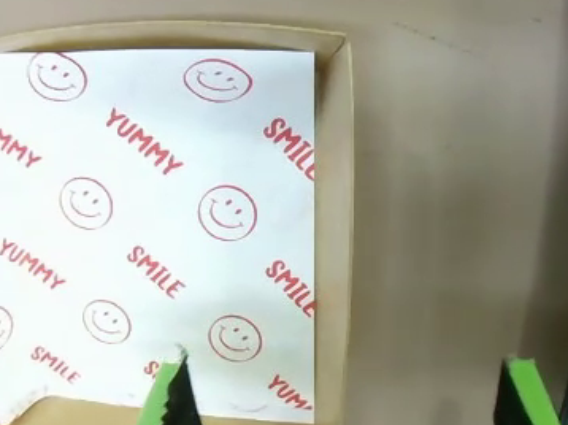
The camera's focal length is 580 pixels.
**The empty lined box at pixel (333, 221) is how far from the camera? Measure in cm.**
approx. 16.5 centimetres

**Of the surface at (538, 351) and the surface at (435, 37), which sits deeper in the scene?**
the surface at (538, 351)

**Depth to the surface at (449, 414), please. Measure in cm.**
approx. 18.3 centimetres

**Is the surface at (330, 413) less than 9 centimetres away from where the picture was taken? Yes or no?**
no

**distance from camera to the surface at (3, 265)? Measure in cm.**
approx. 17.7 centimetres

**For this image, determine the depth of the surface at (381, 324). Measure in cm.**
approx. 17.5 centimetres

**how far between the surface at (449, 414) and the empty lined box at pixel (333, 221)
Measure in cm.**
approx. 8.0 centimetres

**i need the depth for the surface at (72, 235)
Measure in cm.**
approx. 17.8 centimetres

